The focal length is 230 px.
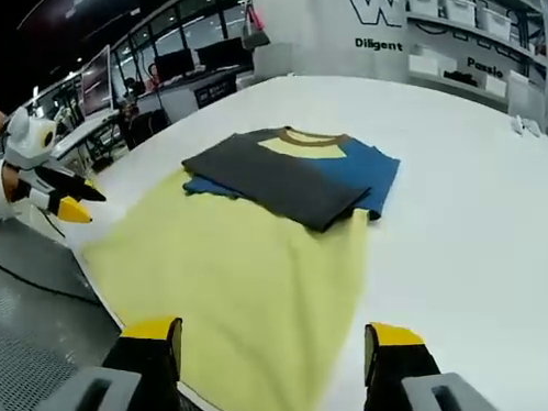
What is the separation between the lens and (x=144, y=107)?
2379 millimetres

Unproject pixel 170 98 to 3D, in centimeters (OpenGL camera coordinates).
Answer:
(-108.8, 116.8, -211.8)

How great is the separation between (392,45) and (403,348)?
2.828m

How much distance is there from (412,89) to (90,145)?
15.163 feet

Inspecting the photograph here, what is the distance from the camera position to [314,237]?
0.229 m

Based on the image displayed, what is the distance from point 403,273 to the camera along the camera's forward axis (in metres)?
0.184

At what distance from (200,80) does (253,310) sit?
2341 millimetres

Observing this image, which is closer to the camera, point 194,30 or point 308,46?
point 308,46

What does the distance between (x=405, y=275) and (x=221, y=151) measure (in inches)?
14.34

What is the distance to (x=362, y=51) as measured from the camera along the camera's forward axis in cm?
204.5

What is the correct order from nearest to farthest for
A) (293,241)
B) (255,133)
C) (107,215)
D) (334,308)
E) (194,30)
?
(334,308) < (293,241) < (107,215) < (255,133) < (194,30)

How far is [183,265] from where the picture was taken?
0.230 meters

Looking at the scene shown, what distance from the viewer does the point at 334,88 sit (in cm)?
76.1

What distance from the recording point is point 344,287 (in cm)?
18.2

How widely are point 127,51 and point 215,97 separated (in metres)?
4.163

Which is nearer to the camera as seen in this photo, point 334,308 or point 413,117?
point 334,308

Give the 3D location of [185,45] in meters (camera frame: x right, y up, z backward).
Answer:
(-1.655, 3.121, -3.440)

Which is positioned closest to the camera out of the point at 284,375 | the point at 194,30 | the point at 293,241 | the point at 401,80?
the point at 284,375

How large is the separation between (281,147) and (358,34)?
255.7 cm

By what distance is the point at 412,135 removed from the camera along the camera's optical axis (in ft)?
1.301

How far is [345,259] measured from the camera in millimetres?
201

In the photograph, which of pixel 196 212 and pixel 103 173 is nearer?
pixel 196 212

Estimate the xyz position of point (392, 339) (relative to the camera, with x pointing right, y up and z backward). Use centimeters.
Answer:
(5.2, -5.7, -7.8)
